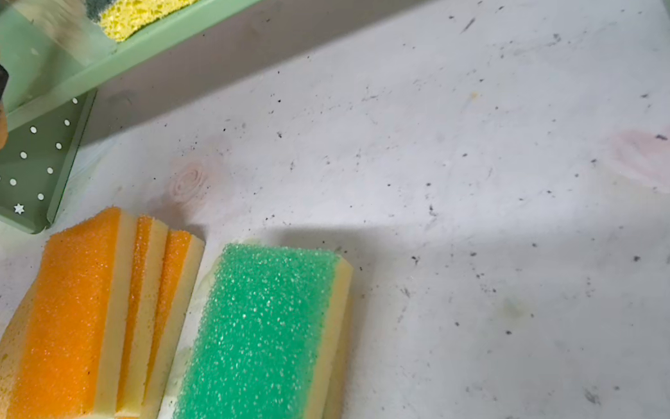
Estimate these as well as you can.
<question>Can you tell how far the white scuffed tabletop seen at <520, 205> is from the camera? Use metres. Return JSON.</question>
<answer>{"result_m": 0.223}</answer>
<question>Give me the range from the camera to the green-topped rectangular sponges seen at <248, 376>. Use metres. Return JSON.</question>
<answer>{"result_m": 0.192}</answer>
<question>Please report the distance between the lens and the point at <626, 72>. Use metres. Return JSON.</question>
<answer>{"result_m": 0.231}</answer>
